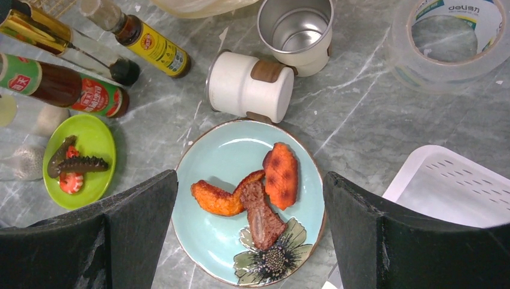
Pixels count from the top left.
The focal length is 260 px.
To line the gripper up with the small bottle seen at (137,36), it needs to move 134mm left.
The axial distance from the jaws to the small bottle seen at (137,36) is 200mm.
The fingertips would draw level with the gold pourer seen at (27,24) after a forward move of 187mm.
The picture puts the blue plate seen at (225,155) at a depth of 341mm.
The approach depth from the fingertips to the tape roll seen at (429,75) is about 135mm.
